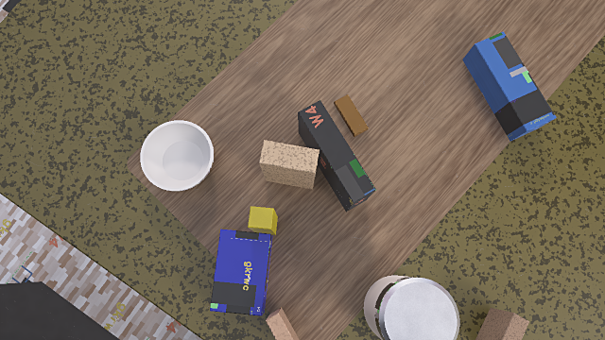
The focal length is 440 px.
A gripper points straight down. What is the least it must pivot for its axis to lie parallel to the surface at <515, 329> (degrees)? 90
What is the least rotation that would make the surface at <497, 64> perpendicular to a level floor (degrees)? 90
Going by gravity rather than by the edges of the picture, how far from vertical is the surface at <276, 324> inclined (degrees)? 90
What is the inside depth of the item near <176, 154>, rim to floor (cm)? 2.7
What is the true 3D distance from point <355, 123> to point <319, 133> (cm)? 9.0
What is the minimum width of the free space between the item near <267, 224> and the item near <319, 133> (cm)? 7.4
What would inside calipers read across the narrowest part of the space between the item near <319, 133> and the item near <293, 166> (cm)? 0.5
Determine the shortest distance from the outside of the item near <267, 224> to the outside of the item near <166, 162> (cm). 7.1
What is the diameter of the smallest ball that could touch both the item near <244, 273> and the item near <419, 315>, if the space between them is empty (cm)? 11.2
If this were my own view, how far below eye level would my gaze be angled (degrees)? 78
